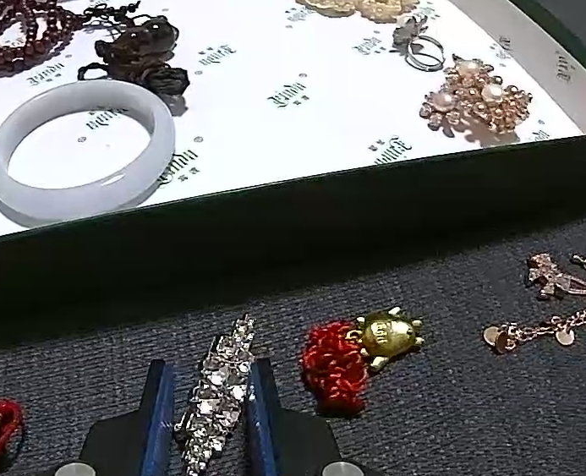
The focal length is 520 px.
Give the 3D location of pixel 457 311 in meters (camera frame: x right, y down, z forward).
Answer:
(0.049, 0.021, 0.149)

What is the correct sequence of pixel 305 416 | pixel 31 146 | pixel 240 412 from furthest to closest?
pixel 31 146, pixel 240 412, pixel 305 416

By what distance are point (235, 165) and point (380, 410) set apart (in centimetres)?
9.4

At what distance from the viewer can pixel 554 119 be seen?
0.215m

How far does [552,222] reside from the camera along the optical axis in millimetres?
176

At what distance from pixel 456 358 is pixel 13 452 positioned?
12.1 centimetres

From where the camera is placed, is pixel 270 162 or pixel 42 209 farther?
pixel 270 162

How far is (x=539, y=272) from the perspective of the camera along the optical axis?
0.160 metres

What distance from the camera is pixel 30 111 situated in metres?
0.177

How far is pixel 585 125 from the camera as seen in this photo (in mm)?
208

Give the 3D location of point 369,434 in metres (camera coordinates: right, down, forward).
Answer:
(0.020, 0.049, 0.124)

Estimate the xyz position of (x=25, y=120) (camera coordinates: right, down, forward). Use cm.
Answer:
(-10.0, -4.6, 17.6)

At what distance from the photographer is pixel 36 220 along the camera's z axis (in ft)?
0.495

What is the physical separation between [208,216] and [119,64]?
0.110 metres

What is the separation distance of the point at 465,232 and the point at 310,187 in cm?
6.9

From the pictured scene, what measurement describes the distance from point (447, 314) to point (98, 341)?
0.100 metres

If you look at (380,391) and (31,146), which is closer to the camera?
(380,391)

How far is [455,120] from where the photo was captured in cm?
19.9

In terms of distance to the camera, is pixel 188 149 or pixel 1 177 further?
pixel 188 149

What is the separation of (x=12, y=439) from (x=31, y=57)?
17.4 cm

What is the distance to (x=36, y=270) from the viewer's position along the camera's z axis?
0.387ft

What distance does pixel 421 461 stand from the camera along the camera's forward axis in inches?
4.74

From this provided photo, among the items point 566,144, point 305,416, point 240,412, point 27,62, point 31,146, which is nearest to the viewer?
point 305,416
